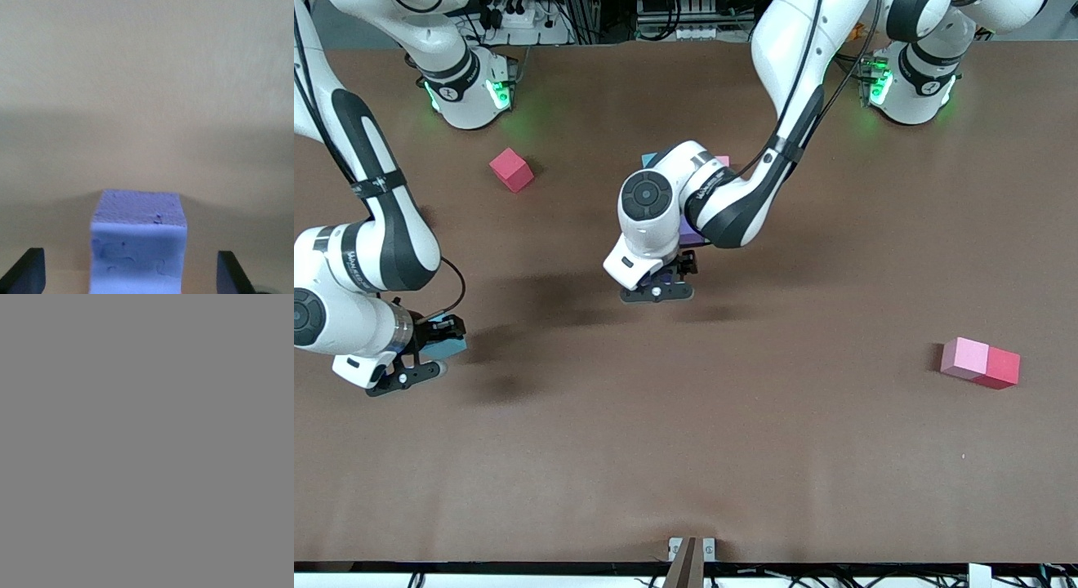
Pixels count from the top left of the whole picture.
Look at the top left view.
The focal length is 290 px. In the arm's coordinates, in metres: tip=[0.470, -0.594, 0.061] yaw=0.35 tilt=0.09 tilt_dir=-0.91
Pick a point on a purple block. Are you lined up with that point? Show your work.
Purple block: at (137, 251)
Spot straight below the gripper: (131, 261)
Error right in the picture ≈ 0.003 m
Error up in the picture ≈ 0.006 m
Picture right, in the arm's axes = (cos(yaw), sin(yaw)) = (cos(0.35), sin(0.35)) = (0.939, 0.343)
Picture up, in the arm's axes = (-sin(yaw), cos(yaw)) = (-0.343, 0.939)
Move = error right · picture right + error up · picture up = 0.003 · (0.939, 0.343) + 0.006 · (-0.343, 0.939) = (0.001, 0.007) m
New position = tip + move = (0.470, -0.594) + (0.001, 0.007) = (0.471, -0.587) m
Length of the move = √(0.001² + 0.007²) = 0.007 m
Lined up (within 0.02 m)? 0.007 < 0.02, so yes
